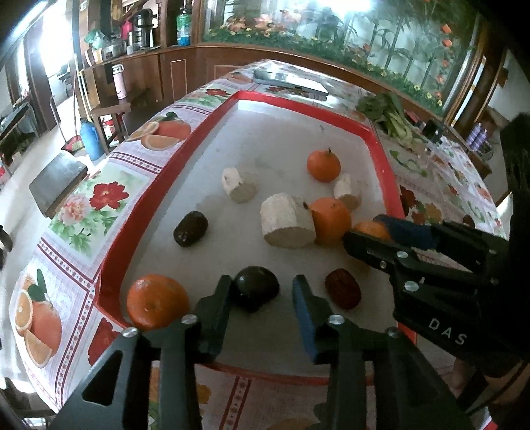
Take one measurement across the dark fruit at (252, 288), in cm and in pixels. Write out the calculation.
True span ≈ 2.4 cm
Edge pixels: (240, 270), (264, 304)
Span in the image = √((264 − 240)² + (304 − 270)²) = 42 px
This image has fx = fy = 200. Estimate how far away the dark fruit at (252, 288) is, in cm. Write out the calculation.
Depth = focal length × true span ÷ span in the image = 200 × 2.4 ÷ 42 = 11.4 cm
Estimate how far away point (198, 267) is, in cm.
13.0
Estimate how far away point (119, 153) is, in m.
0.171
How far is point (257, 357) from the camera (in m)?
0.105
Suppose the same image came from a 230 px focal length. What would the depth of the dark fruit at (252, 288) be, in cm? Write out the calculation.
Depth = focal length × true span ÷ span in the image = 230 × 2.4 ÷ 42 = 13.1 cm
